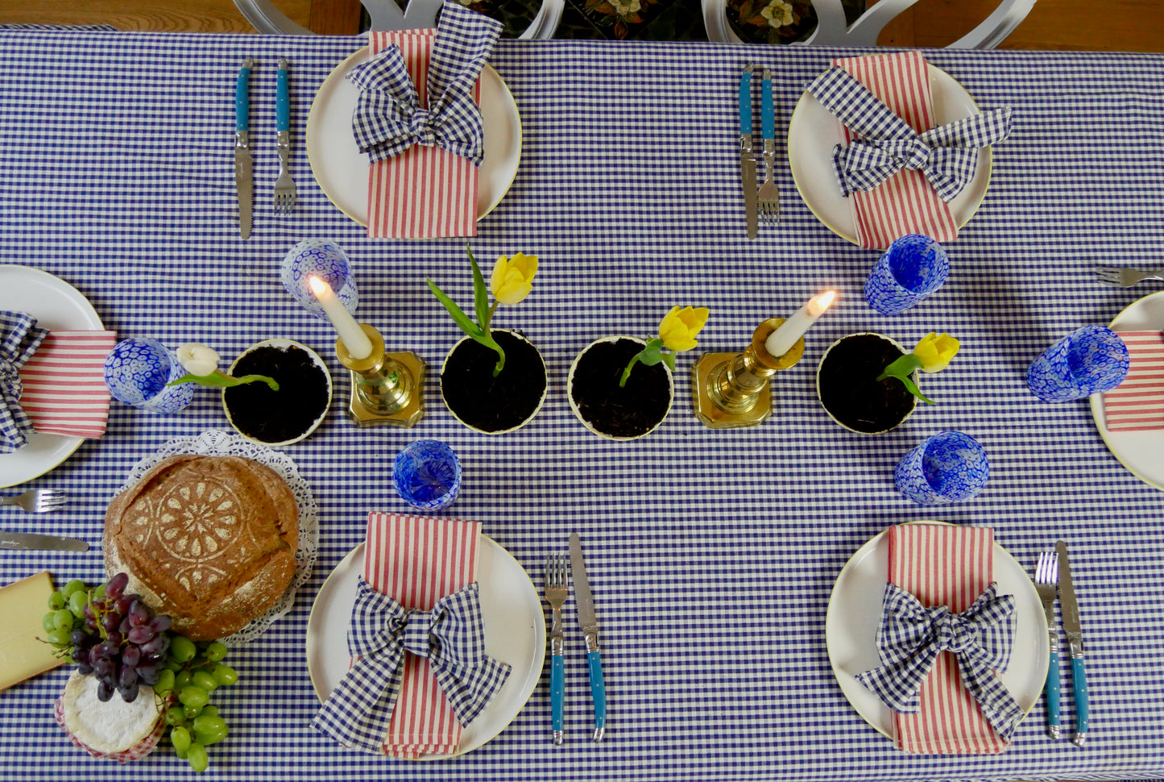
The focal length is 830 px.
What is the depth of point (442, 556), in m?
0.946
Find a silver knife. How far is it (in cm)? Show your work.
Pixel: (1074, 643)
Opposite edges: (1062, 541), (1083, 744)
Span in pixels = √((1083 − 1062)² + (744 − 541)²) = 204 px
True span ≈ 24.2 cm
Depth = focal length × true span ÷ span in pixels = 830 × 24.2 ÷ 204 = 98.5 cm
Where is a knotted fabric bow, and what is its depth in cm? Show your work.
Pixel: (901, 140)
Opposite edges: (808, 89), (975, 159)
Span in pixels = √((975 − 808)² + (159 − 89)²) = 181 px
True span ≈ 22.5 cm
Depth = focal length × true span ÷ span in pixels = 830 × 22.5 ÷ 181 = 103.2 cm
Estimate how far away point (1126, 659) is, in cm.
99.8
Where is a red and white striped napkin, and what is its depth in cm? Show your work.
Pixel: (420, 585)
Opposite edges: (418, 517), (423, 753)
Span in pixels = √((423 − 418)² + (753 − 517)²) = 236 px
True span ≈ 26.7 cm
Depth = focal length × true span ÷ span in pixels = 830 × 26.7 ÷ 236 = 93.9 cm
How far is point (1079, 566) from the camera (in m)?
1.014
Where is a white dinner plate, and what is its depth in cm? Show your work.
Pixel: (501, 635)
Opposite edges: (308, 624), (544, 642)
Span in pixels = √((544 − 308)² + (642 − 624)²) = 237 px
True span ≈ 27.4 cm
Depth = focal length × true span ÷ span in pixels = 830 × 27.4 ÷ 237 = 96.0 cm
